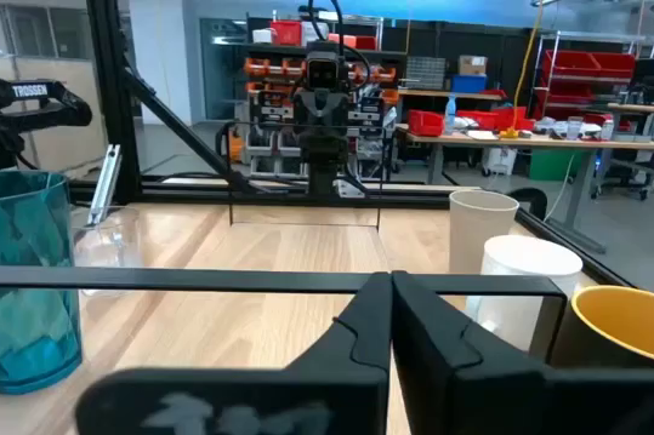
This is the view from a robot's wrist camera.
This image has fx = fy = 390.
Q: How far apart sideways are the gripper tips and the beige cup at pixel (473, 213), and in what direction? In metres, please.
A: Right 0.133 metres
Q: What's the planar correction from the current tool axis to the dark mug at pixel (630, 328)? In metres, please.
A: Right 0.182 metres, down 0.108 metres
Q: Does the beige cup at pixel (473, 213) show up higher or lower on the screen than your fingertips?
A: Higher
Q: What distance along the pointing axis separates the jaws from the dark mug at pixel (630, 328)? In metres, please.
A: About 0.128 metres
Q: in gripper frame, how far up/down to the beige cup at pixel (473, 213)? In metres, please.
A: Down 0.098 metres
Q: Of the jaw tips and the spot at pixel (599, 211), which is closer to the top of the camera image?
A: The spot at pixel (599, 211)
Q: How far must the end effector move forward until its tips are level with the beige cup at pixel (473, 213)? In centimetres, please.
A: About 33.3 centimetres
